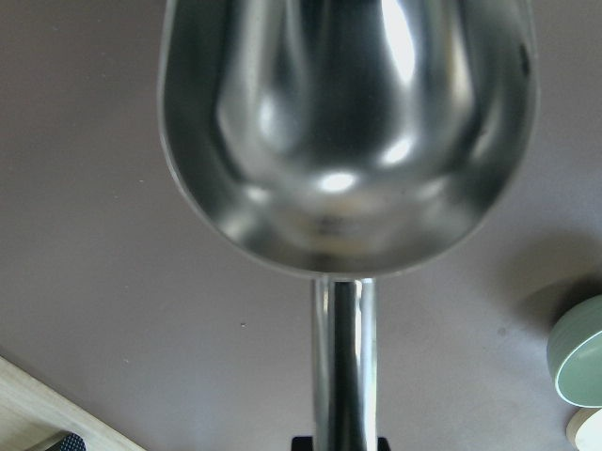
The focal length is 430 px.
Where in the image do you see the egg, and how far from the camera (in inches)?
no egg in view

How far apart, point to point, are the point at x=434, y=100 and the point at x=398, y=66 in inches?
0.6 inches

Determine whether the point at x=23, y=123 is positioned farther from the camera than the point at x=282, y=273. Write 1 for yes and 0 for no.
0

